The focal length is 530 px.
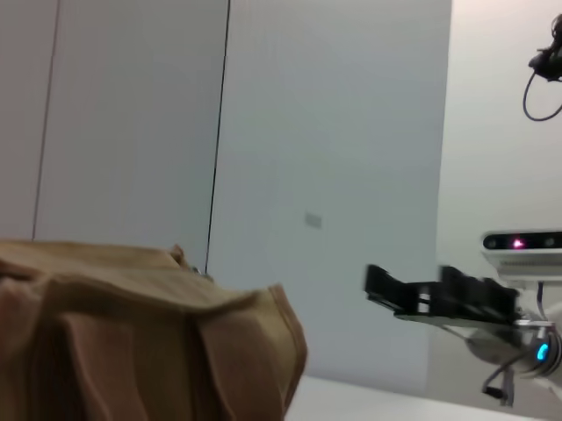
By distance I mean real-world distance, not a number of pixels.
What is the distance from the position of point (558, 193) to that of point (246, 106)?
4.333 feet

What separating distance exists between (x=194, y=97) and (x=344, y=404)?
0.56 m

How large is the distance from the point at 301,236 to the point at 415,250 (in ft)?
0.68

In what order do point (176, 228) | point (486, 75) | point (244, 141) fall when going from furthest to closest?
point (486, 75)
point (244, 141)
point (176, 228)

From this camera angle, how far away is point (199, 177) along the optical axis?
0.93 m

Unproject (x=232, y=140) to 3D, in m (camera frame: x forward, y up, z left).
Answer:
(1.015, 0.137, 0.081)

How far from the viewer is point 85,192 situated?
674mm

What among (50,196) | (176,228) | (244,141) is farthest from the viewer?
(244,141)

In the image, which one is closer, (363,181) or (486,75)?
(363,181)

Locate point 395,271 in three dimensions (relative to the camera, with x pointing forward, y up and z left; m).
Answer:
(0.963, -0.106, -0.216)

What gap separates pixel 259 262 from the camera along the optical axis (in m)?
1.03

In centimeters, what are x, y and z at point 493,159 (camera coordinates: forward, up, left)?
(184.3, 18.4, -74.7)

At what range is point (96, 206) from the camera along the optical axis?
69.6 centimetres

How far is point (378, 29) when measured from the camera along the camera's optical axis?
935mm

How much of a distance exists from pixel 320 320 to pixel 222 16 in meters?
0.58

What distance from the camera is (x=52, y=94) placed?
24.01 inches

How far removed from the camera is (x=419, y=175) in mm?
947

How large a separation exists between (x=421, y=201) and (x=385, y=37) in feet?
0.96

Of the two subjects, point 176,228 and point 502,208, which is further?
point 502,208

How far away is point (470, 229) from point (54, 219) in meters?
1.55

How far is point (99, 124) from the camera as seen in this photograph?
68.3 centimetres

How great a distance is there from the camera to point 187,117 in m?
0.87

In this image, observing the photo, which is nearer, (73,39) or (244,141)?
(73,39)
